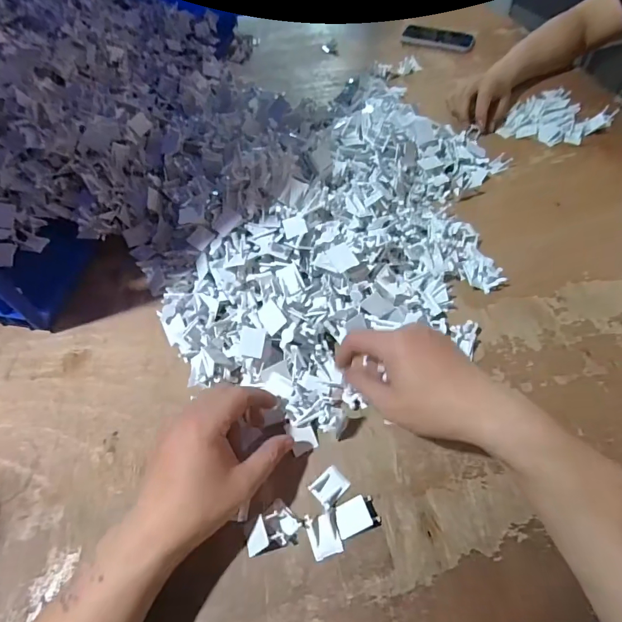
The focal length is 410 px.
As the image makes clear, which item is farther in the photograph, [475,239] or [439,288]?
[475,239]

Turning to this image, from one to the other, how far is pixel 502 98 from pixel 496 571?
66.4cm

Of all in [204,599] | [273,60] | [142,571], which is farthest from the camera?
[273,60]

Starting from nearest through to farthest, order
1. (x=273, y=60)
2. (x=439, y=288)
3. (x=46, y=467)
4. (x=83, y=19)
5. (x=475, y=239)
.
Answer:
(x=46, y=467) < (x=439, y=288) < (x=475, y=239) < (x=83, y=19) < (x=273, y=60)

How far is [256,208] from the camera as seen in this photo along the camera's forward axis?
452 millimetres

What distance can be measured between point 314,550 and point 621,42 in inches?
37.30

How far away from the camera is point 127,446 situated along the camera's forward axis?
383 millimetres

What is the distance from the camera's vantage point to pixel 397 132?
1.853ft

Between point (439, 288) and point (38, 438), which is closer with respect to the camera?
point (38, 438)

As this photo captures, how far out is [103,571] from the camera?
0.27 m

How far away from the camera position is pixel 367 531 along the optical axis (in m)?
0.33

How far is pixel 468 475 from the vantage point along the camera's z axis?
0.36 metres

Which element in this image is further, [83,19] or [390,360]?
[83,19]

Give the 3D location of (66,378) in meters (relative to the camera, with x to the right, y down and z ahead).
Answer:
(-0.255, 0.070, 0.424)

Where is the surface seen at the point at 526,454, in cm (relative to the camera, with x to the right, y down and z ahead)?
(14.9, 9.9, 28.1)

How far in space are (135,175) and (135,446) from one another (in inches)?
13.94

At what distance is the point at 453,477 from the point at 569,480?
0.10 meters

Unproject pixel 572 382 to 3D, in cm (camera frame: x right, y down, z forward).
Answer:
(25.9, 7.1, 40.5)

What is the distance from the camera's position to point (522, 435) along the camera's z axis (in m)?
0.28

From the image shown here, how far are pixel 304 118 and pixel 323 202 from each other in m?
0.18

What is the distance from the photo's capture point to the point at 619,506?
0.849 feet

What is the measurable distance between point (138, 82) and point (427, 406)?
677 mm

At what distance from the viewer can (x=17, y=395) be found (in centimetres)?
41.3
